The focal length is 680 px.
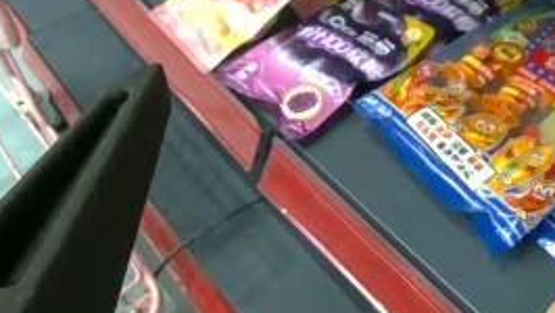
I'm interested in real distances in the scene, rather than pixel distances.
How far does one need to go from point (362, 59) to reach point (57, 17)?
91.0cm

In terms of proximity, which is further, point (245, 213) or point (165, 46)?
point (245, 213)

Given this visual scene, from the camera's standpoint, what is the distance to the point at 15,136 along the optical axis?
4.278 ft

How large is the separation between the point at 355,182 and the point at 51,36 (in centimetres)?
94.7

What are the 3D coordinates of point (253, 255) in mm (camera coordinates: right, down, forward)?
(-28, 135, 966)

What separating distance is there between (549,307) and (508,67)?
182mm

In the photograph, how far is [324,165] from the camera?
512mm

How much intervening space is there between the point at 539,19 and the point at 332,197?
0.729 ft

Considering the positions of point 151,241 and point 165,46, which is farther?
point 151,241

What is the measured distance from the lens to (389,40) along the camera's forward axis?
1.880 feet

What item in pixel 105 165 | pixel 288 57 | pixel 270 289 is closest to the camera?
pixel 105 165

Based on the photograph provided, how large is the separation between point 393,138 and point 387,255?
0.271 feet

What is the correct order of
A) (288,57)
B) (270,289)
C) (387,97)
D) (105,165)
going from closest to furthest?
(105,165), (387,97), (288,57), (270,289)

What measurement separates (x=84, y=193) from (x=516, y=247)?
38.9 cm

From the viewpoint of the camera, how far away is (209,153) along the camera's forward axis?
107.2cm

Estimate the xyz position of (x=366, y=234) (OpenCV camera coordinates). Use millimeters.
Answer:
(62, 54, 474)

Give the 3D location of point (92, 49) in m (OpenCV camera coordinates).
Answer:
(-0.316, -0.189, 1.248)

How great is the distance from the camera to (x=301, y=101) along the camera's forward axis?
1.760 ft

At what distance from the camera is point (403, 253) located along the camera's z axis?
18.19 inches

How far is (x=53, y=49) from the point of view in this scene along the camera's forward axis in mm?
1272

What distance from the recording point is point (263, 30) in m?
0.61

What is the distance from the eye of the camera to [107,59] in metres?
1.22

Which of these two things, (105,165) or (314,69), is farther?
(314,69)
